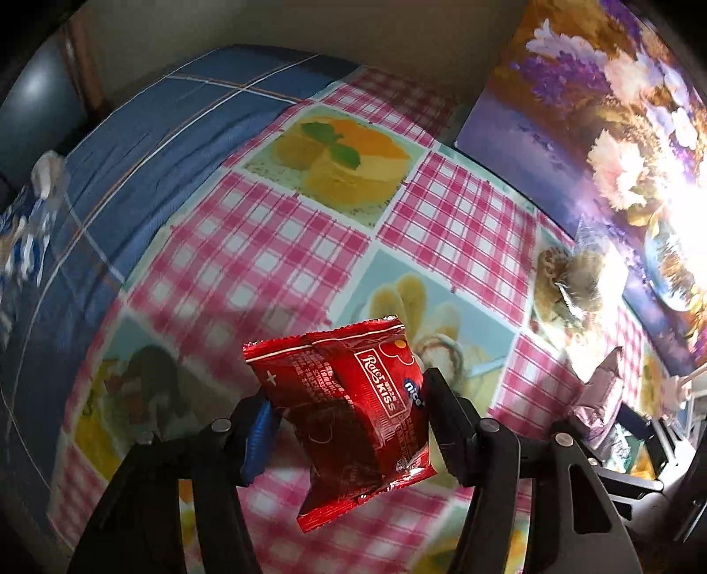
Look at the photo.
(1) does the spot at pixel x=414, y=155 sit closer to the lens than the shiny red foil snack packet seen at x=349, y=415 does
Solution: no
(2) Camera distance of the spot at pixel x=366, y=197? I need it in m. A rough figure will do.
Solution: 0.18m
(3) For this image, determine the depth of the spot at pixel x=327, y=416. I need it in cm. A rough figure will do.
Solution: 9cm
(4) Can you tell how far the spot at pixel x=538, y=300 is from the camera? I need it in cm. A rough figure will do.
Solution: 18cm
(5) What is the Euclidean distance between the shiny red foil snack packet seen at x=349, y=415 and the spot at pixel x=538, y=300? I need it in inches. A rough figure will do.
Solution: 7in
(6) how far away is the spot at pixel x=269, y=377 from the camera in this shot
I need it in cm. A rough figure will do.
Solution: 9cm
